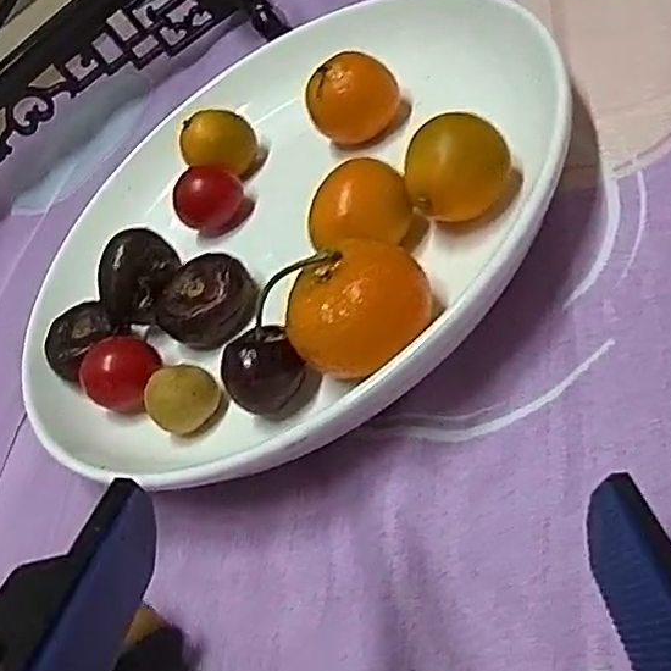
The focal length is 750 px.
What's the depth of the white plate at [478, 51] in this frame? Roughly 30.2 centimeters.
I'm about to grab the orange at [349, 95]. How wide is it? Roughly 3.9 centimeters.
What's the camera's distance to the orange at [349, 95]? Roughly 30.3 centimeters.
